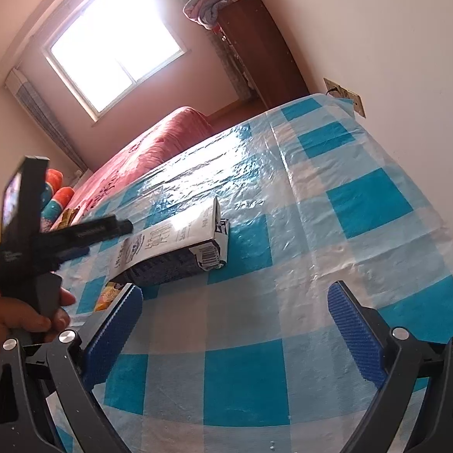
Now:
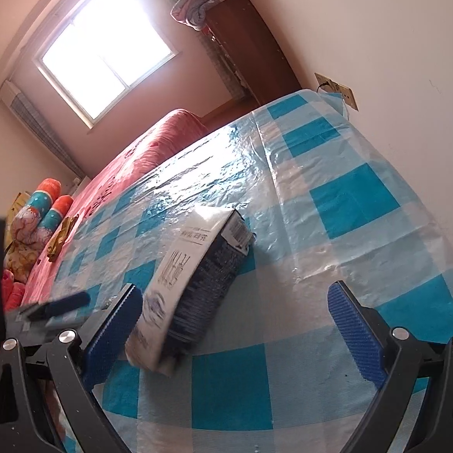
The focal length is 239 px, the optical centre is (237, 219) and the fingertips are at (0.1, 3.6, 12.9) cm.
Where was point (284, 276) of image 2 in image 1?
[302, 273]
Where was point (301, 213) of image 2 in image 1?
[318, 212]
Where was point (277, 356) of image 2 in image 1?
[296, 351]
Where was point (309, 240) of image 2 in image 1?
[326, 239]
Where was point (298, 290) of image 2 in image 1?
[316, 287]
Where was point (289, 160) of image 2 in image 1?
[305, 161]
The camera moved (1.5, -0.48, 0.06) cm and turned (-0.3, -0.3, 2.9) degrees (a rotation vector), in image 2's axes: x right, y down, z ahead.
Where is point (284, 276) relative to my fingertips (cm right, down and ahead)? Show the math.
In image 1: (302, 273)
Lens distortion: small
Without the rotation = (302, 273) rotated by (0.3, 0.3, -2.9) degrees = (306, 268)
Disparity in x = 306 - 284 = 22 px
Pixels from centre = 306 - 237 = 69 px
Depth = (focal length * move right - pixels from centre * move ahead) / disparity = (239 * 1.5 - 69 * 0.06) / 22 = (358.5 - 4.14) / 22 = 354.36 / 22 = 16.1 cm
Right of the camera = (x - centre x) * depth / focal length = (284 - 237) * 16.1 / 239 = 3.2 cm
Down from the camera = (y - centre y) * depth / focal length = (276 - 219) * 16.1 / 239 = 3.8 cm
From the fingertips = (right, down, depth) - fingertips = (3.2, 3.8, 16.1) - (0.1, 3.6, 12.9) = (3.1, 0.2, 3.2) cm
Between the fingers? no
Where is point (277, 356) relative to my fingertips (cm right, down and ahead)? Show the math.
In image 1: (296, 351)
Lens distortion: too large to triangulate
Estimated depth ≈ 12.1 cm
Right of the camera ≈ 2.3 cm
Down from the camera ≈ 7.9 cm
From the fingertips = (right, down, depth) - fingertips = (2.3, 7.9, 12.1) - (0.1, 3.6, 12.9) = (2.2, 4.3, -0.8) cm
Between the fingers? no
